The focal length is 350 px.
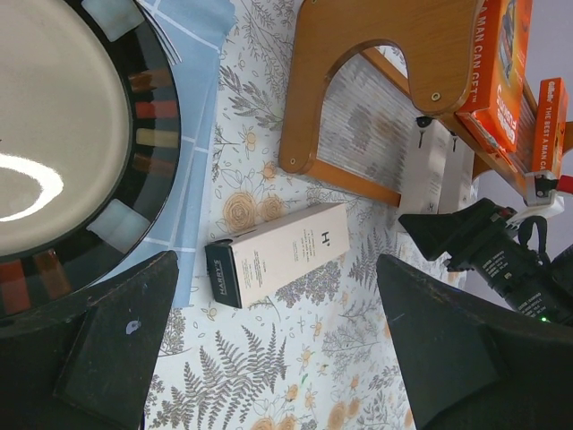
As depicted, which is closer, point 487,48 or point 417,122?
point 487,48

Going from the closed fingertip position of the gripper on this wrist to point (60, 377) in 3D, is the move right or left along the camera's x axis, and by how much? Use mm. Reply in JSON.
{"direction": "left", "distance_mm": 44}

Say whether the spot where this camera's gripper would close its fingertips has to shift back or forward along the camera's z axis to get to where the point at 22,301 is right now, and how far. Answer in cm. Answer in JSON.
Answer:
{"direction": "forward", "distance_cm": 3.8}

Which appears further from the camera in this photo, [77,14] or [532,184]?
[532,184]

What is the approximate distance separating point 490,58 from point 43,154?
310mm

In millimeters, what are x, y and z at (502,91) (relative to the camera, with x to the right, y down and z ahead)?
(186, -105, 289)

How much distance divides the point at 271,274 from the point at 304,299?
106 millimetres

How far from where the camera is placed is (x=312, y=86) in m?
0.341

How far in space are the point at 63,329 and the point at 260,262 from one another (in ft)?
0.762

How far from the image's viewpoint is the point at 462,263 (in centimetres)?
42.6

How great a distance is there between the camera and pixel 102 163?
225mm

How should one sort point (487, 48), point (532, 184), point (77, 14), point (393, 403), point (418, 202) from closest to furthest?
point (77, 14)
point (487, 48)
point (532, 184)
point (418, 202)
point (393, 403)

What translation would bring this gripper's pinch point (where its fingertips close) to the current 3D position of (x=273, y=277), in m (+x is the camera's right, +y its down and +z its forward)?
(-0.004, 0.035, 0.166)

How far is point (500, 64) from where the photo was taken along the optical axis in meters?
0.273

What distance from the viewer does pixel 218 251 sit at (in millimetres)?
289

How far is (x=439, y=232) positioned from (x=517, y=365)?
410 millimetres

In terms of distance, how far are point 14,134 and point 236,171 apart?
168 mm

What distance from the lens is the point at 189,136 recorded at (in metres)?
0.270

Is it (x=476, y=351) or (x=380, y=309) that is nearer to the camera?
(x=476, y=351)

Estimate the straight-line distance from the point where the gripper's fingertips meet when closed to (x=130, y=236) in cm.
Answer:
12.3

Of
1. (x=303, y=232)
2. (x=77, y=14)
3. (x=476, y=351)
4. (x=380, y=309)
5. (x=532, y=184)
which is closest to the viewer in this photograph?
(x=476, y=351)

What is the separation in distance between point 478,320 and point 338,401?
451mm

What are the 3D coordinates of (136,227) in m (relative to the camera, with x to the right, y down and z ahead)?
(-0.094, 0.006, 0.230)

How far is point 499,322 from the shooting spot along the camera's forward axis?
7.7cm

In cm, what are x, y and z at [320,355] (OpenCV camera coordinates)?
(5.0, 16.9, 43.2)

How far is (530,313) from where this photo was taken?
14.75 inches

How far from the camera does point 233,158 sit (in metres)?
0.318
